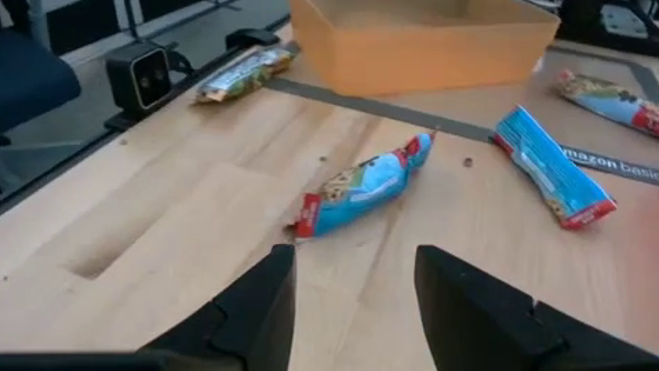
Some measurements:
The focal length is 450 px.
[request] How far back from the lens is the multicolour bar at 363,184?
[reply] The multicolour bar at 363,184 sits about 0.293 m away.
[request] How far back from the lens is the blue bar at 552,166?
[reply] The blue bar at 552,166 sits about 0.335 m away.
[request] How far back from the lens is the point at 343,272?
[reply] The point at 343,272 sits about 0.266 m away.
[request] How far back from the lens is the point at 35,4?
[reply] The point at 35,4 sits about 1.240 m away.
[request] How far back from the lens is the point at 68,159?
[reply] The point at 68,159 sits about 0.325 m away.
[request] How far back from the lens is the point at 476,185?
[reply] The point at 476,185 sits about 0.345 m away.
